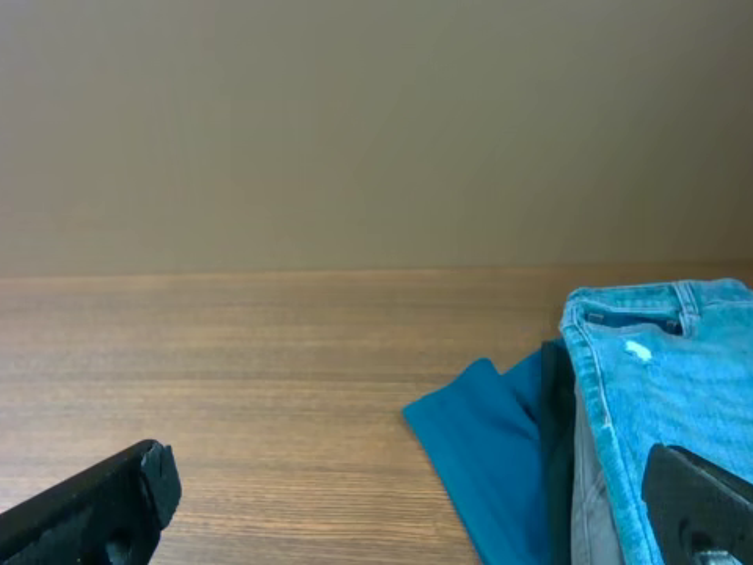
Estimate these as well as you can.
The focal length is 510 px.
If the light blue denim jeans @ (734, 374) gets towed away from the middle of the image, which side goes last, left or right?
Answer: left
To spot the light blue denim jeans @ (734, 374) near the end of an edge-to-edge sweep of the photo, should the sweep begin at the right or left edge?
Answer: left
